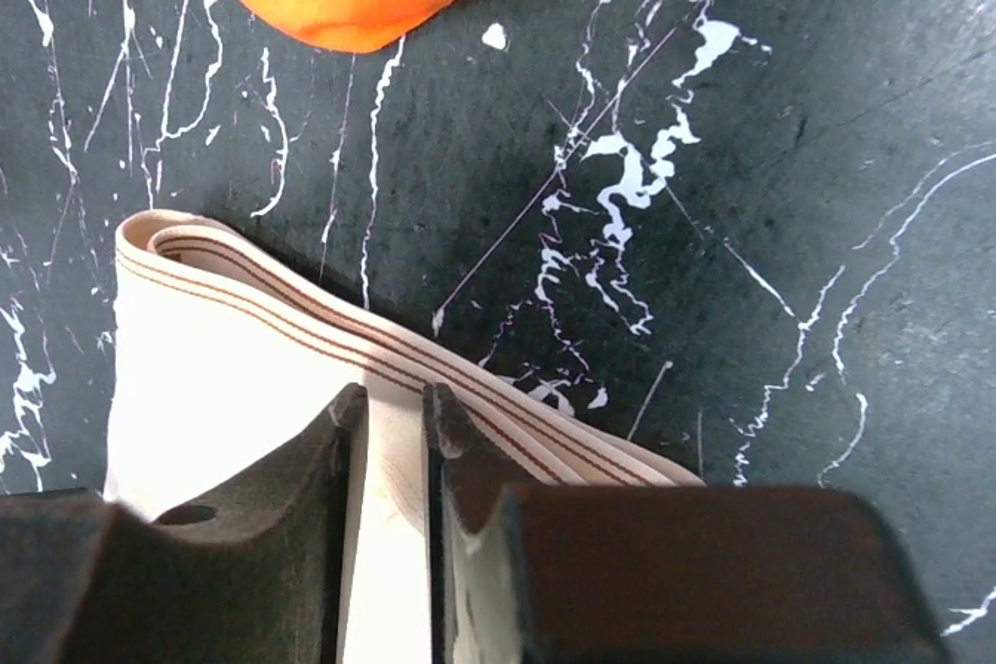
Would rotating the camera to the right push the beige fabric at (242, 347) further from the centre of view? Answer: Yes
When adding a border on one side to centre the beige fabric at (242, 347), which side is left without a border, right or left? Answer: Right
If the cloth at (347, 3) were pushed to the left in the image, would it end up nearer the photo's centre? Answer: No
